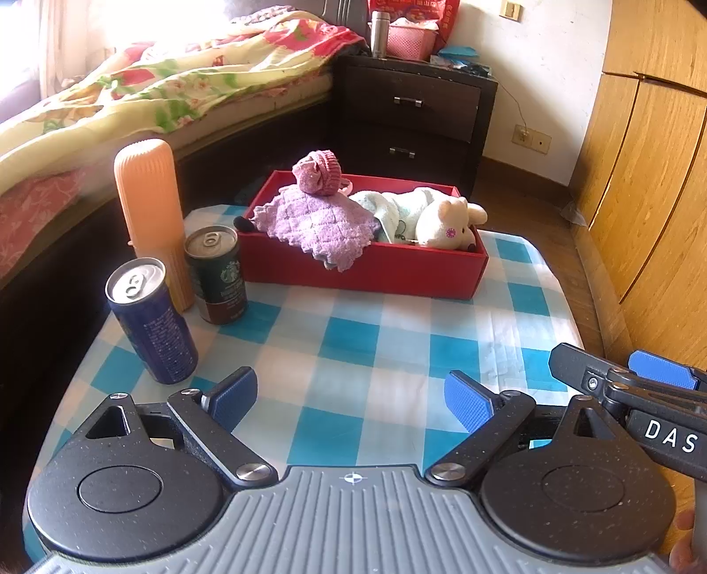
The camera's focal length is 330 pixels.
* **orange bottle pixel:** 150,212
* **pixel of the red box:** 366,270
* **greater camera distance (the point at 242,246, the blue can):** The point at 242,246
